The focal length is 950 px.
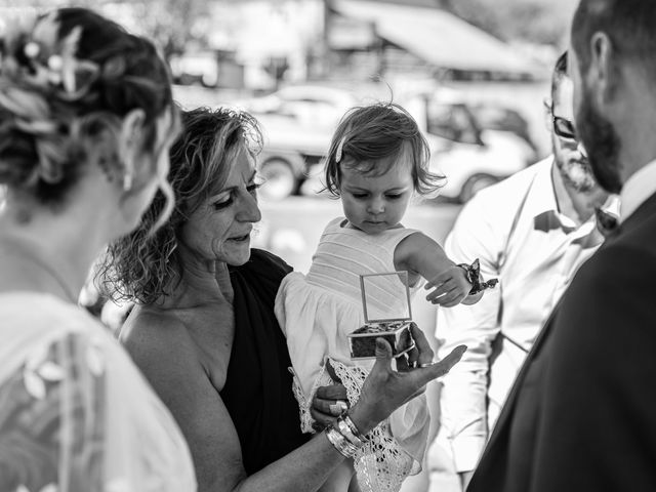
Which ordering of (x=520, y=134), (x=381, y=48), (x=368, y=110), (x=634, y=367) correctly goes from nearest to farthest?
(x=634, y=367)
(x=368, y=110)
(x=520, y=134)
(x=381, y=48)

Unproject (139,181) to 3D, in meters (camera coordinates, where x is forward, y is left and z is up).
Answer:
(1.69, 0.33, 0.11)

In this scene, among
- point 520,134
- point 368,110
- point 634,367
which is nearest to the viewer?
point 634,367

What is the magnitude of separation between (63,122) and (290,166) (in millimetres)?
15803

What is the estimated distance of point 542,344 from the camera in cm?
182

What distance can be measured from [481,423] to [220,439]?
1.41 meters

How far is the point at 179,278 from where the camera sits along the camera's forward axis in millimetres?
2713

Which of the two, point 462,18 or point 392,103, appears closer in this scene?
point 392,103

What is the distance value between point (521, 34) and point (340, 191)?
36479 millimetres

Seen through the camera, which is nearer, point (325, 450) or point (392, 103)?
point (325, 450)

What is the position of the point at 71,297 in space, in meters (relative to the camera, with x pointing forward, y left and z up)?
(1.64, 0.44, -0.09)

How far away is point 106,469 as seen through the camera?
142 centimetres

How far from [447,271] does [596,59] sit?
46.5 inches

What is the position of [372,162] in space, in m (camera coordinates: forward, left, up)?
(3.03, -0.14, 0.26)

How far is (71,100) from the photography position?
61.5 inches

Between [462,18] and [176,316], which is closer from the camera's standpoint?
[176,316]

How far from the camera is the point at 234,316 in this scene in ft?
9.11

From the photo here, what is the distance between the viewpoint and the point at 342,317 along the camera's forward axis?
2.89 meters

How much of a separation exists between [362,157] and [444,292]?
534 mm

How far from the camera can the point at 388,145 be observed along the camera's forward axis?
3018mm

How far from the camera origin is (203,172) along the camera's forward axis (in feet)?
8.69

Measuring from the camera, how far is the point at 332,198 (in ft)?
11.4

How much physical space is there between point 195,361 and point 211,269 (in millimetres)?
338
